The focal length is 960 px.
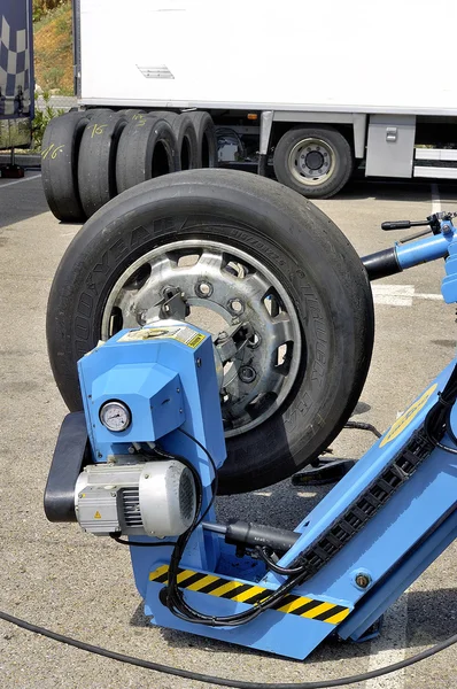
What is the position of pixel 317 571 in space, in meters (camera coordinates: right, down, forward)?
(0.25, 0.64, 2.69)

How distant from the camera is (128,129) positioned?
36.4 feet

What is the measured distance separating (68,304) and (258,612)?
4.20 feet

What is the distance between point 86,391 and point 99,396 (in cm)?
9

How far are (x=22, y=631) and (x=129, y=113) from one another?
10.3m

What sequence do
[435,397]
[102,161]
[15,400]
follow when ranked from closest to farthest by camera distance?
[435,397], [15,400], [102,161]

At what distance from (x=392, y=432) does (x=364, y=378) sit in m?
0.50

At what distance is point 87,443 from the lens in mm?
2688

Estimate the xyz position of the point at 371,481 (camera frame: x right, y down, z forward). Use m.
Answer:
(0.39, 0.37, 2.61)

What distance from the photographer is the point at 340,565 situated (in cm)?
268

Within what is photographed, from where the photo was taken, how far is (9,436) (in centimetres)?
446

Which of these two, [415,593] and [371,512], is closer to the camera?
[371,512]

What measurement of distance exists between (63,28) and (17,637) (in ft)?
153

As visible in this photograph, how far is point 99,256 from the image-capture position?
129 inches

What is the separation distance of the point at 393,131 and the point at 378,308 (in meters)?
7.17

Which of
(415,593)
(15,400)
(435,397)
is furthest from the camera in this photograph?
(15,400)

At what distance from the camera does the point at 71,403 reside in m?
3.40

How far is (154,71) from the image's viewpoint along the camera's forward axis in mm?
14016

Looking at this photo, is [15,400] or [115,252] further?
[15,400]

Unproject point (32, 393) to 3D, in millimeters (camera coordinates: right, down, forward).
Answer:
(-1044, 260, 5117)

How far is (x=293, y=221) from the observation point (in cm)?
318

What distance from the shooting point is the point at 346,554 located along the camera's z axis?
2.66 m
